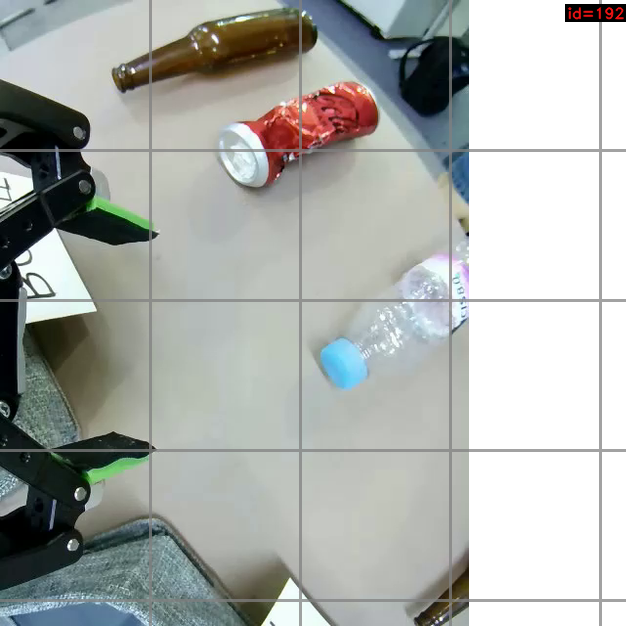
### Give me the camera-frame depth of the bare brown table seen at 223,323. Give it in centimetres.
23.9 cm

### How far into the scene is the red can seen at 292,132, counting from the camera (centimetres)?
23.1 cm

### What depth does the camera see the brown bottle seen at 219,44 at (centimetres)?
23.6 cm

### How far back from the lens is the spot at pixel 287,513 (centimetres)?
22.4 cm

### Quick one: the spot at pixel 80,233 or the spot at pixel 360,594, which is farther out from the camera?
the spot at pixel 360,594

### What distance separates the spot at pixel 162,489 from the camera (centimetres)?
22.1 cm

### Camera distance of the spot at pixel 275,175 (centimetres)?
24.3 cm

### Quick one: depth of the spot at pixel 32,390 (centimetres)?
22.2 cm

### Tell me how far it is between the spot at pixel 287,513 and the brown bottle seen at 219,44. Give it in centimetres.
37.5 cm

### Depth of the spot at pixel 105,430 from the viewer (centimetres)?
22.4 cm

